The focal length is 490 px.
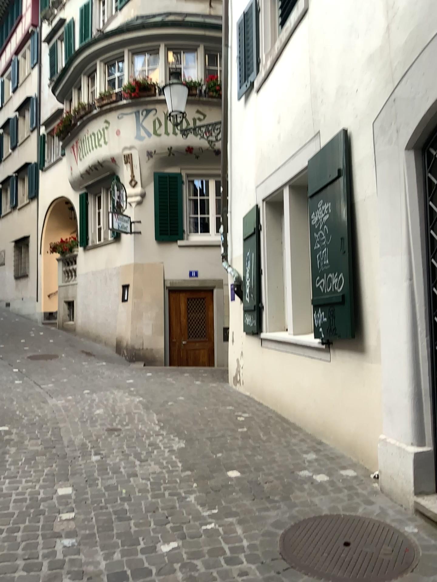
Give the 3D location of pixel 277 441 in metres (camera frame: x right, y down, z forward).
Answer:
(0.55, 1.42, 4.42)

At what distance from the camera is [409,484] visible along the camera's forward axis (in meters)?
2.94

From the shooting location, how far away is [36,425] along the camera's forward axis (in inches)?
192

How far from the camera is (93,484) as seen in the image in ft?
11.4

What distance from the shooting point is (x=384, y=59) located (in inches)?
128

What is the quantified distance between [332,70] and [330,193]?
40.3 inches

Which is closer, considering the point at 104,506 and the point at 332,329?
the point at 104,506

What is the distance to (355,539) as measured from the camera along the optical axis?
267 centimetres

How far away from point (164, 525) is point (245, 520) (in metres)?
0.49

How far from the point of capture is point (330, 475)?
3.58 metres

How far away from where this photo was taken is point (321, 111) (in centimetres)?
432

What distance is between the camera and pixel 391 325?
10.4 ft

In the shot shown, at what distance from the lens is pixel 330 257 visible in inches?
163

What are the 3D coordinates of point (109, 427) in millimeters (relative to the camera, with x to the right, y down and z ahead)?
(-1084, 1430, 4863)

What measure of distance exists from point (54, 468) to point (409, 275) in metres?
2.98

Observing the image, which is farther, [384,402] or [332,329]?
[332,329]

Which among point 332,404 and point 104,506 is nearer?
point 104,506

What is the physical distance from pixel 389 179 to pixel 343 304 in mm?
1104

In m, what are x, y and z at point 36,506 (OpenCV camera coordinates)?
(-1.15, 1.41, 3.08)

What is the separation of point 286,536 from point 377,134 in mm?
2647

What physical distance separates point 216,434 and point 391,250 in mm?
2495
